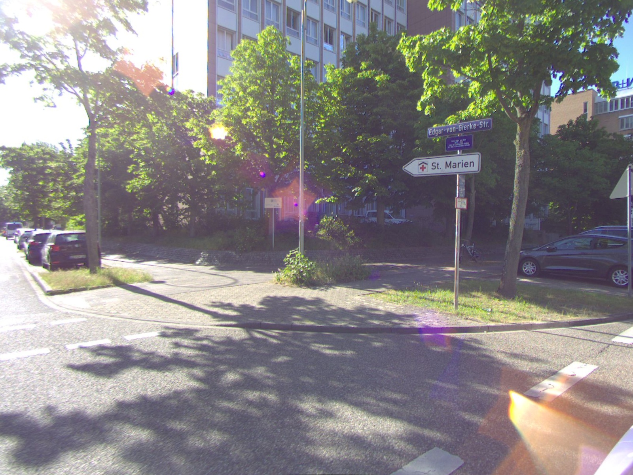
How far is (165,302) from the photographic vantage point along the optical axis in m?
8.35

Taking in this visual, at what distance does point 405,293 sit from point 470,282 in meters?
2.77

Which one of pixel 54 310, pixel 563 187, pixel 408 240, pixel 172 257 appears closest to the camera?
pixel 54 310

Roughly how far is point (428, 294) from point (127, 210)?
92.1 feet

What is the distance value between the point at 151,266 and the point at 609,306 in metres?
14.5

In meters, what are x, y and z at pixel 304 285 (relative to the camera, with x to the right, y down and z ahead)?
(-0.28, 1.15, 9.87)

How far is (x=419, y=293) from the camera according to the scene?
849 cm

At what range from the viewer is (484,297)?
8.16m

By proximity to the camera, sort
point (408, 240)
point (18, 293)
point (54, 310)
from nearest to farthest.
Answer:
1. point (54, 310)
2. point (18, 293)
3. point (408, 240)

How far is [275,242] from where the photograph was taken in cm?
1653

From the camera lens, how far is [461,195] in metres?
19.5

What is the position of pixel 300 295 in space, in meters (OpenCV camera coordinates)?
(-0.33, 1.22, 8.66)

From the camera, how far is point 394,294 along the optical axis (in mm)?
8452

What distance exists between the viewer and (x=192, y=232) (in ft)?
68.9

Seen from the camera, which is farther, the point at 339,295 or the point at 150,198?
the point at 150,198

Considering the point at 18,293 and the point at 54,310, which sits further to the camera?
the point at 18,293

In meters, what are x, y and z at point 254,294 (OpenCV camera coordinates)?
(-1.38, 1.24, 8.90)

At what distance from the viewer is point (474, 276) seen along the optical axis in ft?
38.1

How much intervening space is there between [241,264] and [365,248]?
5640 mm

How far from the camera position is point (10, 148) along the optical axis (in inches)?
1034

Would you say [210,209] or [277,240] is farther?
[210,209]

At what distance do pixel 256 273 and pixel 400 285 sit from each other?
4.83 m

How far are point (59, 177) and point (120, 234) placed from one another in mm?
5466
